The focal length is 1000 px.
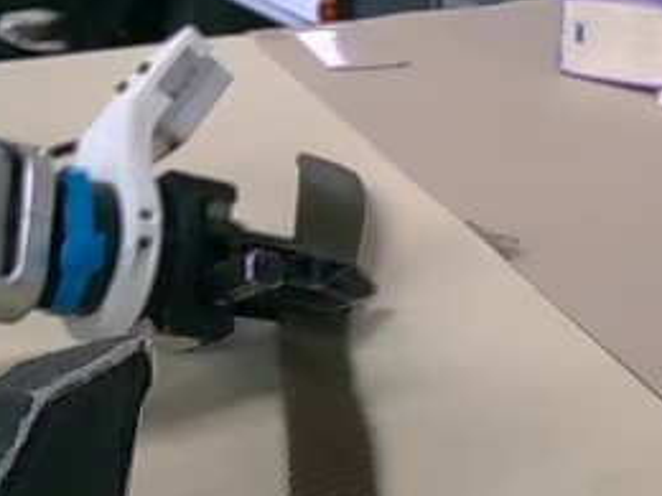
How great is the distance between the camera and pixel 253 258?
36.6 centimetres

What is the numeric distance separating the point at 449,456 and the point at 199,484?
8.5 cm

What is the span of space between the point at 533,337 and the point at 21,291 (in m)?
0.200

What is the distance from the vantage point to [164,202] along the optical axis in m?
0.356

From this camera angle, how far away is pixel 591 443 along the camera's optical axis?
13.75 inches

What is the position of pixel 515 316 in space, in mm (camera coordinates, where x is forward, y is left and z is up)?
(422, -79, -30)

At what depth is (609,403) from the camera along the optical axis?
0.368 meters

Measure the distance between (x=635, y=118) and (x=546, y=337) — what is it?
0.262 m

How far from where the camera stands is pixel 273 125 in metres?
0.602

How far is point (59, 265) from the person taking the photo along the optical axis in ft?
1.108

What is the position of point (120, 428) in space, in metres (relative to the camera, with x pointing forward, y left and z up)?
(0.096, 0.019, -0.017)

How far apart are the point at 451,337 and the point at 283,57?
1.143ft

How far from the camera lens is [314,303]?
401mm

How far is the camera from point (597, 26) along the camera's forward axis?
0.656 metres

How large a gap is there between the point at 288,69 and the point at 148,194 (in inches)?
14.00

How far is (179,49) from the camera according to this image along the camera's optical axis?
14.37 inches

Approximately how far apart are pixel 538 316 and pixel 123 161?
0.185 m

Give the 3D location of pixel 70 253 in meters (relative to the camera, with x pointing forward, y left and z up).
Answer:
(0.335, 0.084, -0.002)
